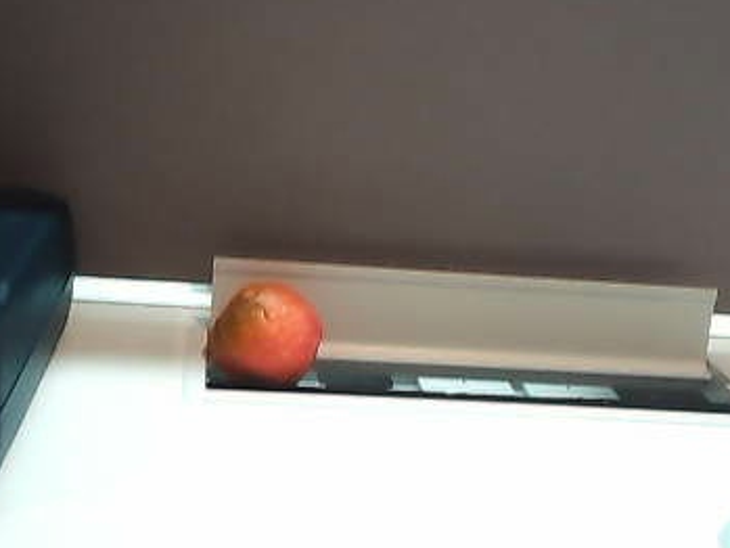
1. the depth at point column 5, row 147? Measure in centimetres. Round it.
64 cm.
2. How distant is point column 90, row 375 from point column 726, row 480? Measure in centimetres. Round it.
38 cm.
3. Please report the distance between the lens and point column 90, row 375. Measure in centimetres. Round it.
58 cm.
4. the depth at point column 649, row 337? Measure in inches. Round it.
28 in.
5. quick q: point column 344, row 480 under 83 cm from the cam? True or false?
True.
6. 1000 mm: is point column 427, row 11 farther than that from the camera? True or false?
False.
